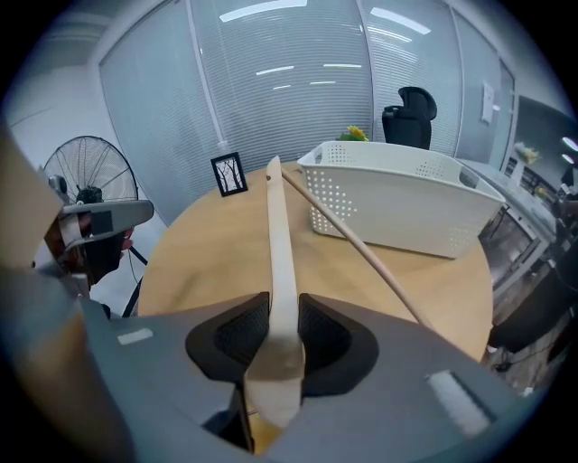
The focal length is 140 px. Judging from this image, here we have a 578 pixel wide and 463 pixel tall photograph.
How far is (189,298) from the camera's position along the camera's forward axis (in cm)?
20.3

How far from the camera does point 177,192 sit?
1067 mm

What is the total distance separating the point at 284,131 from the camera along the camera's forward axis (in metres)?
0.802

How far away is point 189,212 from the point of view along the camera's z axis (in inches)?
19.07

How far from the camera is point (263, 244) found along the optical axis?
28.1 centimetres

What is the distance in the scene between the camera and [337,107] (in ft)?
2.214

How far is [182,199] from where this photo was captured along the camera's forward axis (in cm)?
112.0

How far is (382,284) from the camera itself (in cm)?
17.3

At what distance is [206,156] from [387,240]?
1188 mm

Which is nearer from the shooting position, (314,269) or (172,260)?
(314,269)

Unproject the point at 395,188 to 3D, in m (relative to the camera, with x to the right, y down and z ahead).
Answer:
(0.140, -0.052, 0.145)

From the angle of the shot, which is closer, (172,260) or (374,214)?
(374,214)

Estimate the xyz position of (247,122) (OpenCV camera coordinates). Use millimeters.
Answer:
(-263, -711, 760)

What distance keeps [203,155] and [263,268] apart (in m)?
1.075

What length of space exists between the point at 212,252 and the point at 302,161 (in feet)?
0.869

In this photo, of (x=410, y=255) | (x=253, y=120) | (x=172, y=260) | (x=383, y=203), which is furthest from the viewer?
(x=253, y=120)

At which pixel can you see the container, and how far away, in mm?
(406, 212), 157 mm

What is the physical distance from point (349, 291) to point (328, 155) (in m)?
0.333
